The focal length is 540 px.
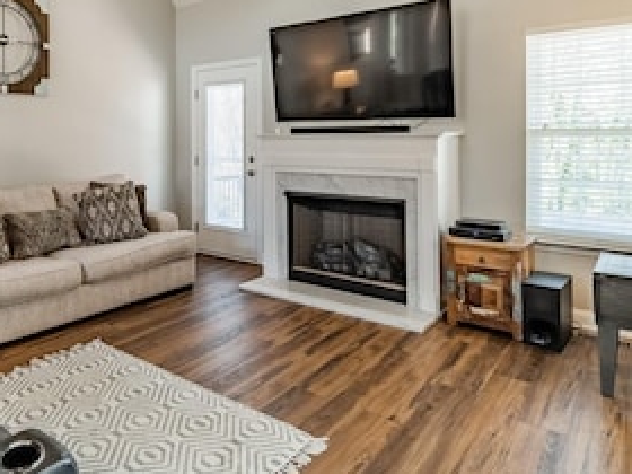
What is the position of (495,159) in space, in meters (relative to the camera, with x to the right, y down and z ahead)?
(1.15, -0.59, 4.21)

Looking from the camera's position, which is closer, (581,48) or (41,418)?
(41,418)

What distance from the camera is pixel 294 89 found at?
4.66 meters

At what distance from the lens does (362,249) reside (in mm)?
4497

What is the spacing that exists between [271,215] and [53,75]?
220cm

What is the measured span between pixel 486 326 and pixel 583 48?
1850mm

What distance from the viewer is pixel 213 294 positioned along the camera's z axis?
4.32 m

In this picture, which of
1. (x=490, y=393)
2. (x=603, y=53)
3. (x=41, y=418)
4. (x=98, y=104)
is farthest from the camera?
(x=98, y=104)

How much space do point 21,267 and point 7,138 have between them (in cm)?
130

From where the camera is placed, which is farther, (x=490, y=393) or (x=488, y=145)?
(x=488, y=145)

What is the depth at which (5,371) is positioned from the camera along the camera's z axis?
276 cm

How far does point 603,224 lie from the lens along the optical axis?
4.01 meters

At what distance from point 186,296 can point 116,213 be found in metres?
0.85

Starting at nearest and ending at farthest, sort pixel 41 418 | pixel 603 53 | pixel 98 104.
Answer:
pixel 41 418, pixel 603 53, pixel 98 104

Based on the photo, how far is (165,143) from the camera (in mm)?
5376

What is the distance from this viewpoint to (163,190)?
544 centimetres

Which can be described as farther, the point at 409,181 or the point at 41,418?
the point at 409,181

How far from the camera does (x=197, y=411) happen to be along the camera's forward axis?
258 centimetres

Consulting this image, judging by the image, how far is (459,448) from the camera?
260cm

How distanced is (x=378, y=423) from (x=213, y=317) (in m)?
1.49

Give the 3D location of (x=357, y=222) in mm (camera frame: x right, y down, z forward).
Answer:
(252, -152, 4517)

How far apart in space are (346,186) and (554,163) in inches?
51.9

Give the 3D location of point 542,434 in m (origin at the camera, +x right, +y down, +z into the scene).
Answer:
(0.85, 0.77, 2.78)
